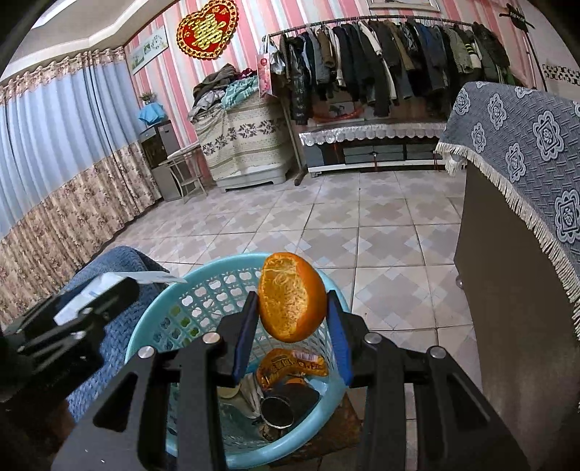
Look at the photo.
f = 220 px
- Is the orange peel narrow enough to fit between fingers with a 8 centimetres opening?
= yes
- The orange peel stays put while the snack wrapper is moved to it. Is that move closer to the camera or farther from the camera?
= closer
